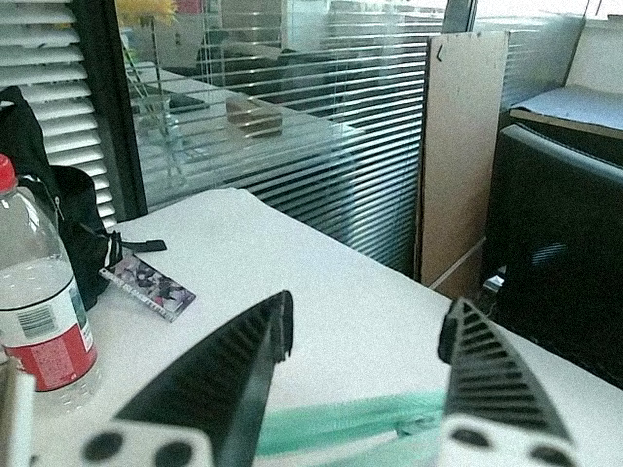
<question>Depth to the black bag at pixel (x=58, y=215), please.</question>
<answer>Approximately 0.401 m.</answer>
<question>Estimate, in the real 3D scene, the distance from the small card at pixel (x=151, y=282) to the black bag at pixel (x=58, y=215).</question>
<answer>About 0.124 m apart.</answer>
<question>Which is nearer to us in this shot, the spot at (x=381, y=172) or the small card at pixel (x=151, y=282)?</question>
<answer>The small card at pixel (x=151, y=282), I think.</answer>
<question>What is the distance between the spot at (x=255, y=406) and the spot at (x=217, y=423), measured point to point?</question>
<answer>0.020 m</answer>
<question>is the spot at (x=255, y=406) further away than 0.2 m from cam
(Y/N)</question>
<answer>N</answer>
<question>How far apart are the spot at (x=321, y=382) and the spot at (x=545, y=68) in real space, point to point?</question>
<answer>They're about 1.524 m apart.</answer>
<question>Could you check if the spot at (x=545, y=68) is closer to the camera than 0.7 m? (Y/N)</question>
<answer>N</answer>
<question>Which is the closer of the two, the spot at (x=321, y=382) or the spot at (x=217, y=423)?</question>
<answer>Closer: the spot at (x=217, y=423)</answer>
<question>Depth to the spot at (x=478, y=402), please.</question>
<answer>Roughly 0.086 m from the viewpoint.</answer>
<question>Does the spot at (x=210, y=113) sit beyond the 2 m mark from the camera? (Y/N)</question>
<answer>N</answer>
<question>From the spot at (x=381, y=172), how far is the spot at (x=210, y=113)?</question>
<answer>0.534 m</answer>
